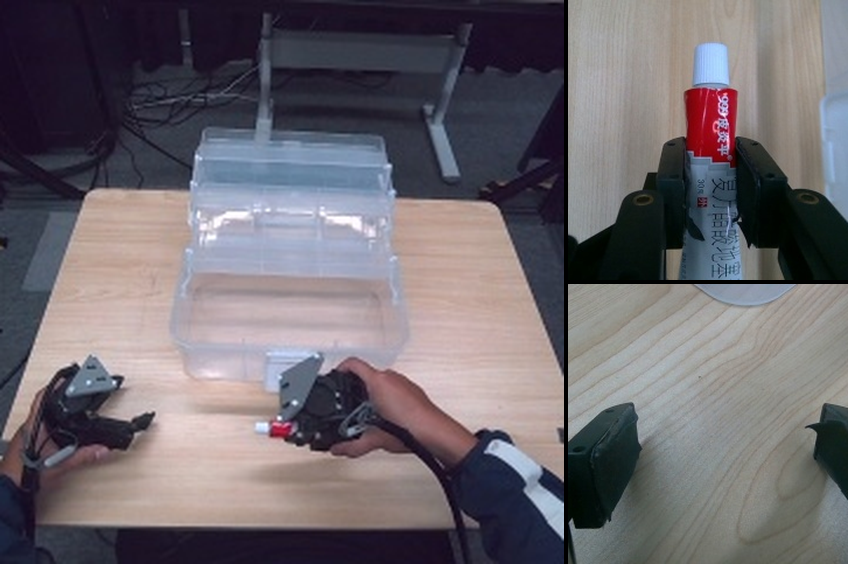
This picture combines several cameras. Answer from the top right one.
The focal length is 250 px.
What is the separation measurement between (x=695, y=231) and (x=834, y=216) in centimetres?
4.4

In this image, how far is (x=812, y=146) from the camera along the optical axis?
186 millimetres

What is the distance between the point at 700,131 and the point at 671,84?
9.2 cm

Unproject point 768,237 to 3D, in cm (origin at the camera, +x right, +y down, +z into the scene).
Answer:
(1.8, 2.9, 7.6)

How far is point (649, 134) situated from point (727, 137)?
0.09 metres

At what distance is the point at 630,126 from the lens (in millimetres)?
164

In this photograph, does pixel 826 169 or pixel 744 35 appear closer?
pixel 826 169

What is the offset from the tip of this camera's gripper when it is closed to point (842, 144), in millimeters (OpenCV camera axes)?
(66, -5, 17)

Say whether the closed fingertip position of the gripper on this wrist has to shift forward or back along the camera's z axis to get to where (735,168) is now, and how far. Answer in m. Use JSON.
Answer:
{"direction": "back", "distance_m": 0.021}

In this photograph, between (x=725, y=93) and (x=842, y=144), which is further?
(x=842, y=144)

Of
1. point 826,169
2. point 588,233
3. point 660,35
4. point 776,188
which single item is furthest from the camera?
point 660,35

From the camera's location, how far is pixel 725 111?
0.09 meters

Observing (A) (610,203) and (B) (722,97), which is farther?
(A) (610,203)

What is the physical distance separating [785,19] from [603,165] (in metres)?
0.17

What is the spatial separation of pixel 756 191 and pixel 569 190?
0.13 meters

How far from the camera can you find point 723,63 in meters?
0.09

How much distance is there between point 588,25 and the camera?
16.7 centimetres

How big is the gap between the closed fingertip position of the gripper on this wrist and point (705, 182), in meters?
0.03

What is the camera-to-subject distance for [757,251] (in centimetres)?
16.9

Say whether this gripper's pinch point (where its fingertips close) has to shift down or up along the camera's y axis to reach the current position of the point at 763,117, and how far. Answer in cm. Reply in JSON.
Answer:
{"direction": "up", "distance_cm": 2.3}

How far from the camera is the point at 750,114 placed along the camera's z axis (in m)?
0.18

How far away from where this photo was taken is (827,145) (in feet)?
0.43

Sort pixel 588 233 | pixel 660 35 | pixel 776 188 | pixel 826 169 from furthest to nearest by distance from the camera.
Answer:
pixel 660 35 > pixel 588 233 > pixel 826 169 > pixel 776 188

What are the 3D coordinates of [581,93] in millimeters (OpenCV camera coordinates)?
(-83, -30, 161)

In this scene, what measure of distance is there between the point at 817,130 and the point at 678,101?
0.334ft

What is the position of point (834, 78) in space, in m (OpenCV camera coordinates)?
(0.094, -0.046, 0.196)

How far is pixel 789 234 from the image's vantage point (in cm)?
6.9
